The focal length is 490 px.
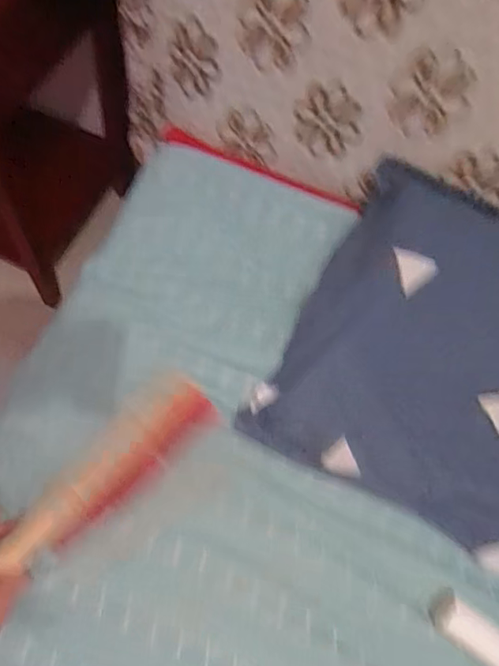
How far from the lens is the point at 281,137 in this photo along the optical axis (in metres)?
0.739

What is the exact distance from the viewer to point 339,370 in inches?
25.99

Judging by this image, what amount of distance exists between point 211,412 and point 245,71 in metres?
0.431

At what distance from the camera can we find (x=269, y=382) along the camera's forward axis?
664mm

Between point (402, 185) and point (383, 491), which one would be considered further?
point (402, 185)

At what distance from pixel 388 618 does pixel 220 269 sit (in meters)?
0.491

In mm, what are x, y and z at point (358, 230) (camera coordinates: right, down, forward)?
(135, -128, 741)

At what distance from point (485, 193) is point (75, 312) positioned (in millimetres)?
554

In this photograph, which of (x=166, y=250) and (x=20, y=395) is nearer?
(x=20, y=395)

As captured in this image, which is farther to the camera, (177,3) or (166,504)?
(177,3)

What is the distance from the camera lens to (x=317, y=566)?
1.909 feet

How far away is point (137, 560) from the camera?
54.6 cm

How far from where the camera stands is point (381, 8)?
2.026 feet

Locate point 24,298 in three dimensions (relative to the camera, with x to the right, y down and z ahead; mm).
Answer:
(-647, -89, 1328)

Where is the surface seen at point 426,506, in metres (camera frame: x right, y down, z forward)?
(0.206, 0.219, 0.625)

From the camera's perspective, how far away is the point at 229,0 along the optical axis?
0.645m

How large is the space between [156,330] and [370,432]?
0.307 m

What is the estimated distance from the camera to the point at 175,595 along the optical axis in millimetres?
538

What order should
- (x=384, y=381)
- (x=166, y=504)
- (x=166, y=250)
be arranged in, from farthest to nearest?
(x=166, y=250)
(x=384, y=381)
(x=166, y=504)

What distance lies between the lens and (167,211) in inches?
28.97

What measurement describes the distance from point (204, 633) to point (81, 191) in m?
1.247

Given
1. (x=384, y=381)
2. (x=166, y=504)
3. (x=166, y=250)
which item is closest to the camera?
(x=166, y=504)

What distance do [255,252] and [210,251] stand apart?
6.4cm
